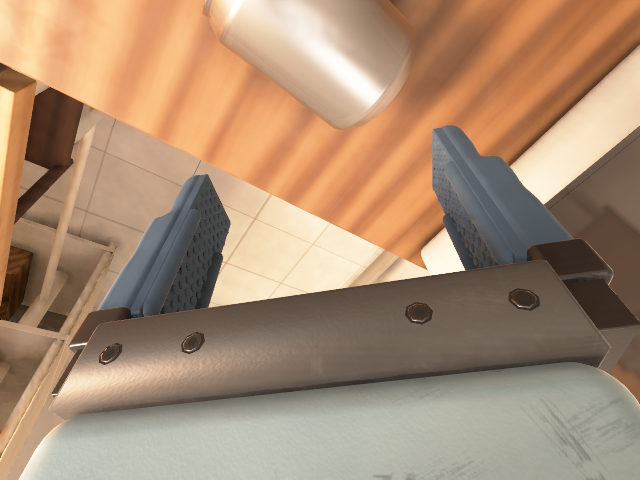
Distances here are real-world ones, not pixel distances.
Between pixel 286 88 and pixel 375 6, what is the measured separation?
7.5 cm

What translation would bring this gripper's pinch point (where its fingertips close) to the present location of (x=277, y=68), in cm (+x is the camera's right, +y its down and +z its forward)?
(-2.8, -8.5, 7.1)

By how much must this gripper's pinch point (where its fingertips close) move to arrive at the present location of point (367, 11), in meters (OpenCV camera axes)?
(0.028, -0.112, 0.057)

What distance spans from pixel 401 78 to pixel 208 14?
130 mm

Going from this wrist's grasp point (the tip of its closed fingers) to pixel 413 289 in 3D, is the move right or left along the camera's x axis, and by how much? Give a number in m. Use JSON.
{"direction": "right", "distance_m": 0.017}

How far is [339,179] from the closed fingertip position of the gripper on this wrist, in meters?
0.224

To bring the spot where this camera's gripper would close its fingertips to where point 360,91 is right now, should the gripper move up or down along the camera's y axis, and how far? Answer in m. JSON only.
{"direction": "up", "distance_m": 0.072}

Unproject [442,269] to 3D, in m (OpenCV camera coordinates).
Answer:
(0.142, 0.034, 0.397)

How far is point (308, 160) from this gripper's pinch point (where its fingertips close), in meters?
0.210

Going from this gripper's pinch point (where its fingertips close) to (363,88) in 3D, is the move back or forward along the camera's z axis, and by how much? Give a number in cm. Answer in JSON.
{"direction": "forward", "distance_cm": 7.4}

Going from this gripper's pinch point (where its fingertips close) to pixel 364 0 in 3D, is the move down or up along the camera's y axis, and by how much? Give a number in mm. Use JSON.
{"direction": "up", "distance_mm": 118}

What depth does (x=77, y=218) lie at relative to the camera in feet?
4.611

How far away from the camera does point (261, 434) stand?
5.0cm

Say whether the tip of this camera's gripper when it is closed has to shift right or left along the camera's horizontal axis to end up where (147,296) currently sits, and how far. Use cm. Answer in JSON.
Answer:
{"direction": "left", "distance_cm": 4.9}

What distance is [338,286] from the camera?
182.5cm

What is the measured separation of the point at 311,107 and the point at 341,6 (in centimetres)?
6.7

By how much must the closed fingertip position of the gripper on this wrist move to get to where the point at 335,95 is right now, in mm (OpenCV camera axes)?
(10, -71, 79)

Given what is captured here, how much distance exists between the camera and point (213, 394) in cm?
5.8

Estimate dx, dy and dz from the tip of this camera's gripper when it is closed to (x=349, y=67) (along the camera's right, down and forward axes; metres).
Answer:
(0.018, -0.083, 0.065)

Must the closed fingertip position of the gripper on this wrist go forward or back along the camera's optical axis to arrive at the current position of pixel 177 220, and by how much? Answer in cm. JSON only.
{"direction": "back", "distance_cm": 2.8}
